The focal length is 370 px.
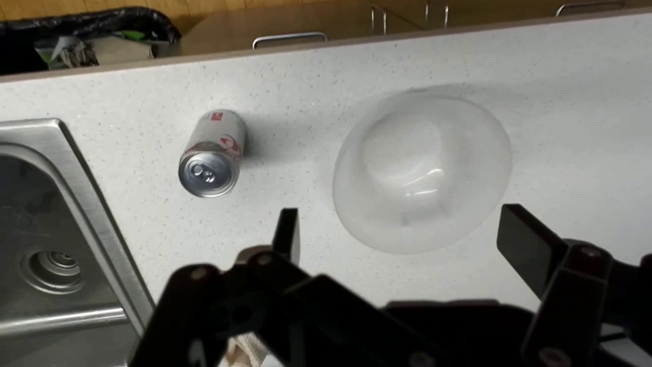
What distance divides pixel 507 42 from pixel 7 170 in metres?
0.73

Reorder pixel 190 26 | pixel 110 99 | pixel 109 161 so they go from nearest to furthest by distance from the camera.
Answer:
1. pixel 110 99
2. pixel 109 161
3. pixel 190 26

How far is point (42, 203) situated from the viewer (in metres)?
0.61

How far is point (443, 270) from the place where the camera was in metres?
0.60

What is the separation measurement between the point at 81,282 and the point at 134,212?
347mm

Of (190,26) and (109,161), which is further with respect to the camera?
(190,26)

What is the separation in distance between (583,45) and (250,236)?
0.48 metres

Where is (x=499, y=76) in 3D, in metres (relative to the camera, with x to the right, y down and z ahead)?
(0.203, -0.122, 0.443)

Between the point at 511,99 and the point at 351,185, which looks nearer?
the point at 351,185

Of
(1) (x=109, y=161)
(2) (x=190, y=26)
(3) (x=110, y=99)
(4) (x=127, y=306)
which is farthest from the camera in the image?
(2) (x=190, y=26)

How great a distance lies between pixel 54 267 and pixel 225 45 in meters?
0.54

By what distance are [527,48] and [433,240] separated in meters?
0.25

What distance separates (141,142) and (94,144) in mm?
52

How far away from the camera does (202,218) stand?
50.2cm

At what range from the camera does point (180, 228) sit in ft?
1.66

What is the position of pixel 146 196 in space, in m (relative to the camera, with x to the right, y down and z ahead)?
(-0.234, 0.022, 0.476)

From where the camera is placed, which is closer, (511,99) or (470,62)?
(470,62)

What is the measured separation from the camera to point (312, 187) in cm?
49.6

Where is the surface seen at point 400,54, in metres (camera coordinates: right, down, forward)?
(0.080, -0.140, 0.417)

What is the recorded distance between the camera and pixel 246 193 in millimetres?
490

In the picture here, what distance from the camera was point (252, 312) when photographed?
0.355 ft

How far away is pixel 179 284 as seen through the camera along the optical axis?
0.332 feet

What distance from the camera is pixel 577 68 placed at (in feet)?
1.47
